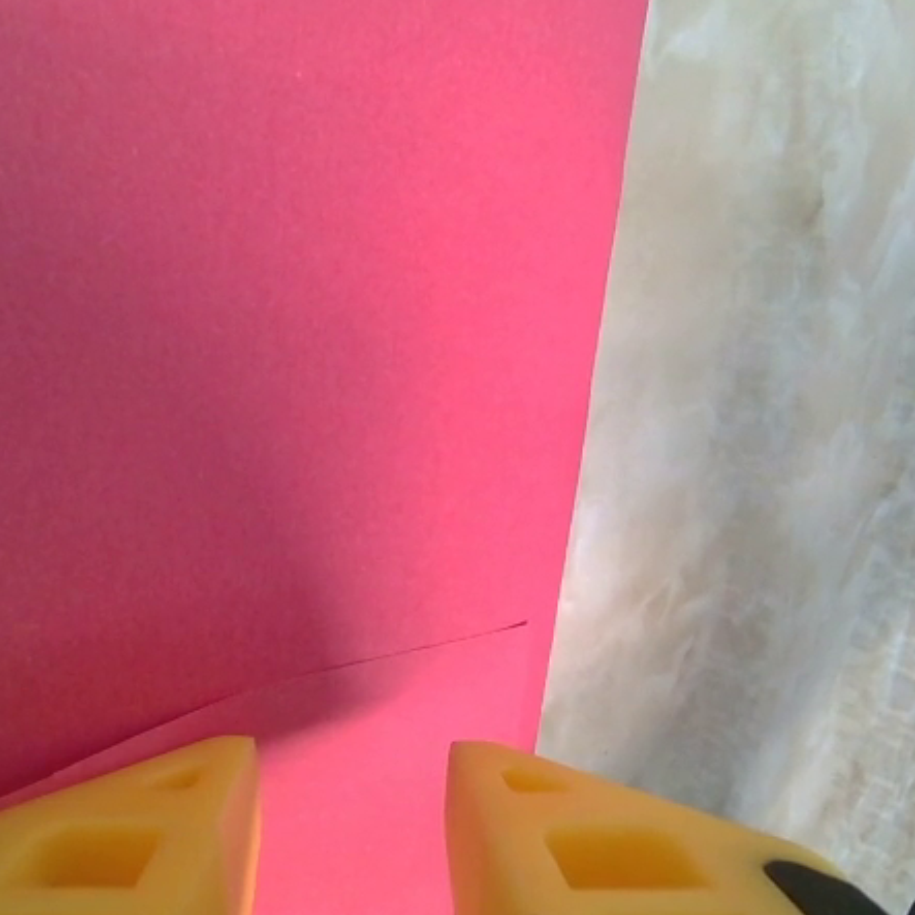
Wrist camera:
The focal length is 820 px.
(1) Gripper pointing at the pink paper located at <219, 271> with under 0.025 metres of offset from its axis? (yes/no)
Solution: No.
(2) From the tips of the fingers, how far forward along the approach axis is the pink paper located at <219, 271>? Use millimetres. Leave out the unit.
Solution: 12
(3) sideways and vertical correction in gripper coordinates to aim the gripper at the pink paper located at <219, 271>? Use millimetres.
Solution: left: 13; up: 55
